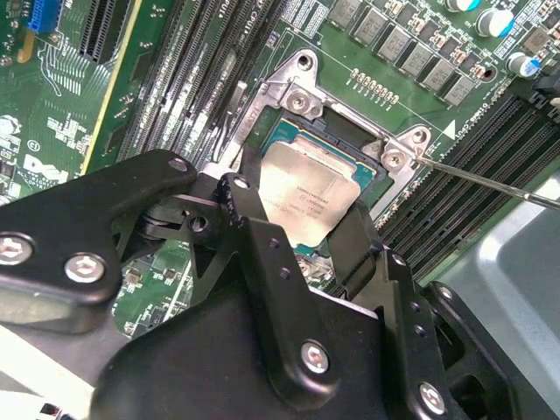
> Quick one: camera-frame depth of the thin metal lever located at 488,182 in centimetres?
11.2
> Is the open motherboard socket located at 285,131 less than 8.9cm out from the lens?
Nope
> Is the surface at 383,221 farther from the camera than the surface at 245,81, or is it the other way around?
surface at 383,221
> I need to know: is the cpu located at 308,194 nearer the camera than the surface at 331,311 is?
Nope
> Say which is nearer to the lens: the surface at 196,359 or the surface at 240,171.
surface at 196,359
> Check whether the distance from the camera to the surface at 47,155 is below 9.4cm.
Nope
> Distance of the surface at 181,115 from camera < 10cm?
Nope
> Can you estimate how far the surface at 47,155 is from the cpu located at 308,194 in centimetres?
11.6
